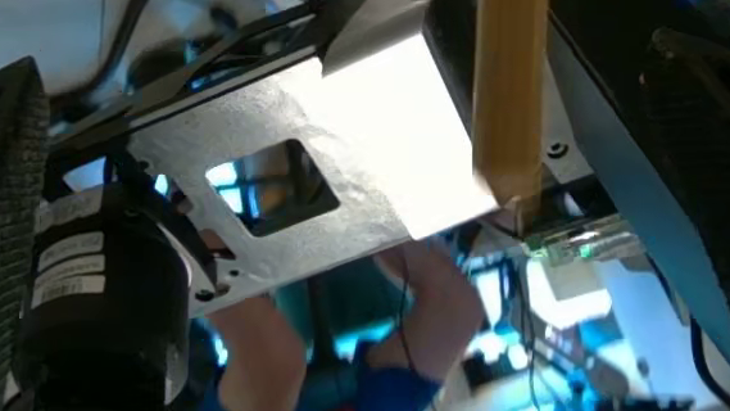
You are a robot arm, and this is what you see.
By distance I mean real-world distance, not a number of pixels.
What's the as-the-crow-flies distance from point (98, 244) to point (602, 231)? 29.3 cm
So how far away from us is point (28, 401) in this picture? 37.4 cm
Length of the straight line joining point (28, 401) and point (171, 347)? 7.0 cm
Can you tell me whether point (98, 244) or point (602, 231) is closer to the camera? point (98, 244)
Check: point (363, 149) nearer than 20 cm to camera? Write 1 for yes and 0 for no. 0
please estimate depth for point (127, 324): 39.9 cm
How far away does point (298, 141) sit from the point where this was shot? 43.9 cm
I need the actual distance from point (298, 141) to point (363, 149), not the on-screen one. 3.5 cm
